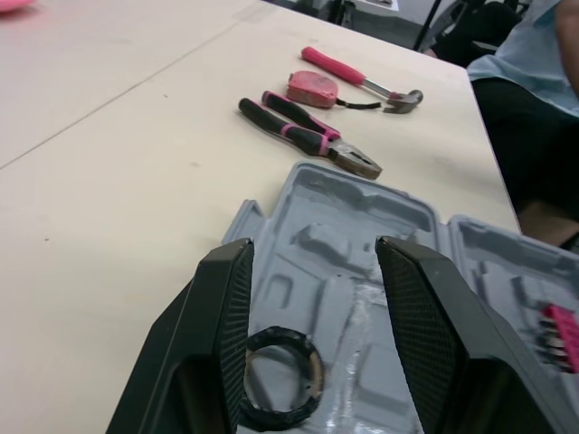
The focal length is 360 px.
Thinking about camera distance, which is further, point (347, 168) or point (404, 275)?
point (347, 168)

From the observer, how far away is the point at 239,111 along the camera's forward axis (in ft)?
1.181

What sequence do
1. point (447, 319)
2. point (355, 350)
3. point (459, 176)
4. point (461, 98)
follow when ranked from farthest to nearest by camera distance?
point (461, 98) > point (459, 176) > point (355, 350) > point (447, 319)

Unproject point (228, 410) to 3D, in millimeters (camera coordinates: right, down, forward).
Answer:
(-11, 35, 64)

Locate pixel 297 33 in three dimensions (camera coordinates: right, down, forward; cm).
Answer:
(1.5, -32.1, 60.2)

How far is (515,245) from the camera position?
0.274 m

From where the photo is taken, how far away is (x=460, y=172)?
0.378 meters

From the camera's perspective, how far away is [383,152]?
370 mm

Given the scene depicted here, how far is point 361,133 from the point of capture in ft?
1.277

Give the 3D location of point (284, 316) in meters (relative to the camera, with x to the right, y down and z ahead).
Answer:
(-0.002, 0.052, 0.189)

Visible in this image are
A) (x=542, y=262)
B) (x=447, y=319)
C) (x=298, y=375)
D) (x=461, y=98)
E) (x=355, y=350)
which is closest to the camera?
(x=447, y=319)

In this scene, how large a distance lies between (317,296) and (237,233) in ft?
0.191

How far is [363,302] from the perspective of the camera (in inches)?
8.34

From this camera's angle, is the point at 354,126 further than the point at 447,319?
Yes

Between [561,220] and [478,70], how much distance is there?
1.427 ft

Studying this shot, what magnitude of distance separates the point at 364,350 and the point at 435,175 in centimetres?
23.3

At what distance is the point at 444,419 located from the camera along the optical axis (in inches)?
2.48

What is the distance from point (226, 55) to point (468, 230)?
0.364m

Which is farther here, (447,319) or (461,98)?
(461,98)

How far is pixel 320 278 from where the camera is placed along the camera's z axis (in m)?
0.213

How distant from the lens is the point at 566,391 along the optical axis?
0.194 meters

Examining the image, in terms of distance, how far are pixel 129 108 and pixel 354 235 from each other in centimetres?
23.2

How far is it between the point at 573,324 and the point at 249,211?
220 millimetres
